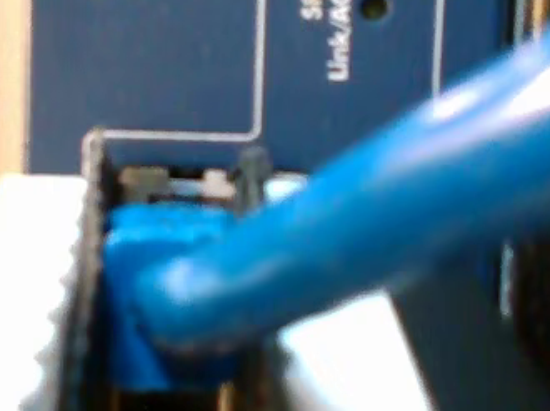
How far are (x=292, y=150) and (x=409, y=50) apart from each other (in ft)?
0.052

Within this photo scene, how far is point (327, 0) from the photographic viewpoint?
108 millimetres

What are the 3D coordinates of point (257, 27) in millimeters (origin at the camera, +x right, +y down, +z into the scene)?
(-2, -19, 109)

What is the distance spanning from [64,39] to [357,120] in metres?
0.033

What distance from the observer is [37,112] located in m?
0.113

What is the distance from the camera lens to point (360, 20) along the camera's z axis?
0.353 ft

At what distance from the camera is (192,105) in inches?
4.34

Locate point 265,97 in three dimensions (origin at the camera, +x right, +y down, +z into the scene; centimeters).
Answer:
(-0.1, -1.2, 10.9)

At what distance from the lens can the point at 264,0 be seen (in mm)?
108

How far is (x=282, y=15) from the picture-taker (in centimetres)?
10.8

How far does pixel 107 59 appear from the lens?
4.36 inches

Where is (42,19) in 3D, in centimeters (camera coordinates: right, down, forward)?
(-2.6, -2.1, 11.1)

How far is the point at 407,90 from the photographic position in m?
0.108

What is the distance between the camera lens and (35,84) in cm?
11.2
